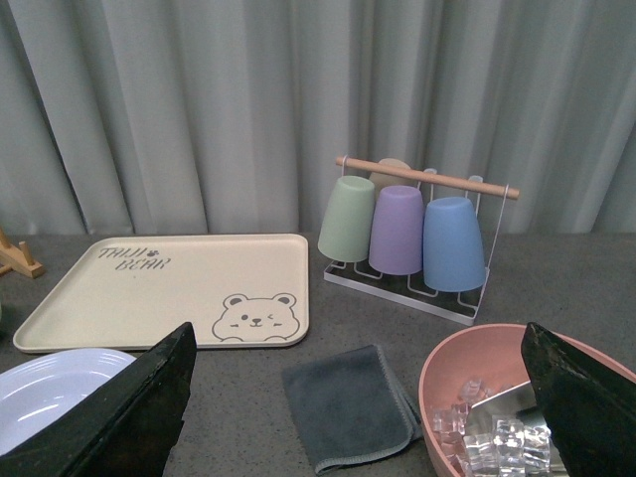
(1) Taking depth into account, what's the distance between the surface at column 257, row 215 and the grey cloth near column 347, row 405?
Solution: 421 millimeters
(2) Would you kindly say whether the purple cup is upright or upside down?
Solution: Upside down
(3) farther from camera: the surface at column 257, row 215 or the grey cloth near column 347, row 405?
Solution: The surface at column 257, row 215
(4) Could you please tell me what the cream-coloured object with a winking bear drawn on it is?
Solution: A rectangular tray
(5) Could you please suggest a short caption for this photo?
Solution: Robot gripper over a tabletop of kitchenware
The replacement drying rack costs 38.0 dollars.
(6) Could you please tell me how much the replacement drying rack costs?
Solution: 38.0 dollars
